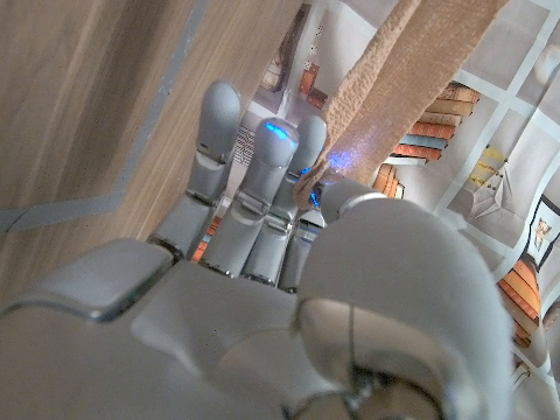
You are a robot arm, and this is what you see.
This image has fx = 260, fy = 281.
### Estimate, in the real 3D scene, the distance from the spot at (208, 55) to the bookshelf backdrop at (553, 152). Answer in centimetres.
Estimated: 57.9 cm.

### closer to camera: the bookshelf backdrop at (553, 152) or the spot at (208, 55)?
The spot at (208, 55), it seems.

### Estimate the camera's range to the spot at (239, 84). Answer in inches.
It's 15.8 in away.

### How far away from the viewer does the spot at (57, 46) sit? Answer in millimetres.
142 mm, roughly.

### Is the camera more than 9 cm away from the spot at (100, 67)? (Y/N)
Y

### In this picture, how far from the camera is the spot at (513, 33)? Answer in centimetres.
43.8 cm or so.

